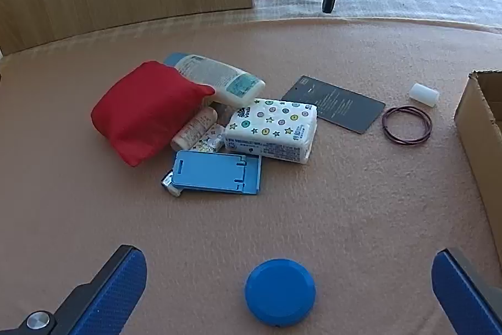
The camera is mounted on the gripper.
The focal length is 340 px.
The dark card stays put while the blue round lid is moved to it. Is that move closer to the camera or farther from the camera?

Farther

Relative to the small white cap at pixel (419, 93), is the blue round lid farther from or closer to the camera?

Closer

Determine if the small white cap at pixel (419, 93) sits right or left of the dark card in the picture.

Right

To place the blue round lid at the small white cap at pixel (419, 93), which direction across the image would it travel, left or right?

Right

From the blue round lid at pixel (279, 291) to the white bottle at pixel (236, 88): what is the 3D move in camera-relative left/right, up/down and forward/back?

Left by 0.042 m / up by 0.155 m / forward by 0.088 m

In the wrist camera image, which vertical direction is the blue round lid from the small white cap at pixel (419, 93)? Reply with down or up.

Down

